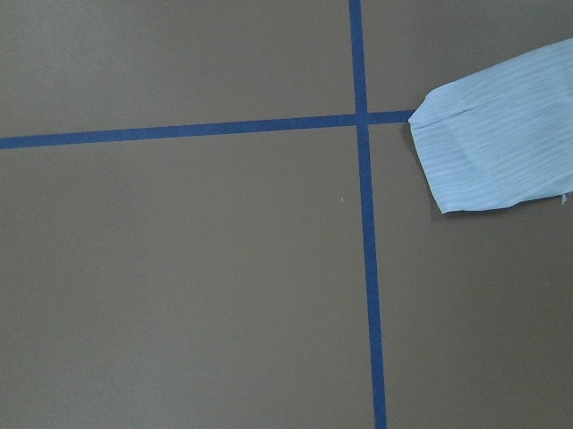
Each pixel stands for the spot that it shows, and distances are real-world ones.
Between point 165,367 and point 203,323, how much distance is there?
0.051 meters

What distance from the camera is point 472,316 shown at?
34.9cm

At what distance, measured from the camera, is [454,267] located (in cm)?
35.0

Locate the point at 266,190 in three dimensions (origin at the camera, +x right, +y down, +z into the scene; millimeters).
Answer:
(-18, -23, 358)

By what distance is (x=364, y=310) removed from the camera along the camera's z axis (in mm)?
353

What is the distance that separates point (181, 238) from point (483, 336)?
0.269 meters

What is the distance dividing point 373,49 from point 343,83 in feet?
0.127

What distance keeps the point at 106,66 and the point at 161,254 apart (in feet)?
0.566

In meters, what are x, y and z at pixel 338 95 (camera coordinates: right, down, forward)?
(0.044, -0.104, 0.356)

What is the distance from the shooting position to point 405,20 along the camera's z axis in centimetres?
35.4

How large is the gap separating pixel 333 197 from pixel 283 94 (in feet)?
0.323

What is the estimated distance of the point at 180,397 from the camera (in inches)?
14.17

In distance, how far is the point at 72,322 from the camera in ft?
1.198

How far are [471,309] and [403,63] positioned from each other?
21.6 centimetres

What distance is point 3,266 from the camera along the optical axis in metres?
0.369

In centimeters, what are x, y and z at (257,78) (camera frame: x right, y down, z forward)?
(-2.5, -12.0, 36.0)

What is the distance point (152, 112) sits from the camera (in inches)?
14.32

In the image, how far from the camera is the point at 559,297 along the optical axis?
1.132 feet
